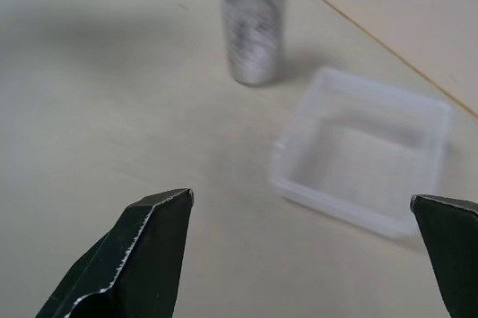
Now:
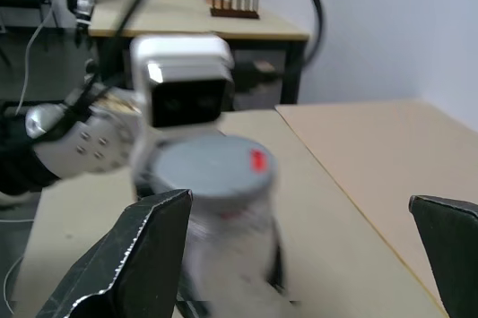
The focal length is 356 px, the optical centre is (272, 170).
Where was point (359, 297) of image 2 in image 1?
[311, 56]
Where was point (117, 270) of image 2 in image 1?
on the gripper
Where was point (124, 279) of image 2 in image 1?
on the gripper
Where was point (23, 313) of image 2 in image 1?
out of view
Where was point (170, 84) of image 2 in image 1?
out of view
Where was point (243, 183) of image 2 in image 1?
moved
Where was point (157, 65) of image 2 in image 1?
out of view
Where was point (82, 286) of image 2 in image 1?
on the gripper
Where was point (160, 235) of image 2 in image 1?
on the gripper
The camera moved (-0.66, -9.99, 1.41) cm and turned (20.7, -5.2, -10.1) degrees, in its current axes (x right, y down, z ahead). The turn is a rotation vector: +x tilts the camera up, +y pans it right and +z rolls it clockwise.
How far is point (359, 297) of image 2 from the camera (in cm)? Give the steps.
In image 1: (311, 56)
Lens distortion: small
With the camera's turn undone = (311, 56) rotated by (-20.7, 5.2, 10.1) degrees = (350, 198)
Disparity in y = 198 − 297 = -99 px
Pixels from centre = 198 − 170 = 28 px
Depth = (focal length × move down − pixels from centre × move ahead) ÷ disparity = (356 × (-9.99) − 28 × 1.41) ÷ (-99) = (-3556.44 − 39.48) ÷ (-99) = -3595.92 ÷ (-99) = 36.3 cm
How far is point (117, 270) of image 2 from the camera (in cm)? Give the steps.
In image 1: it moves with the camera, so can't triangulate
Estimated depth ≈ 6.0 cm
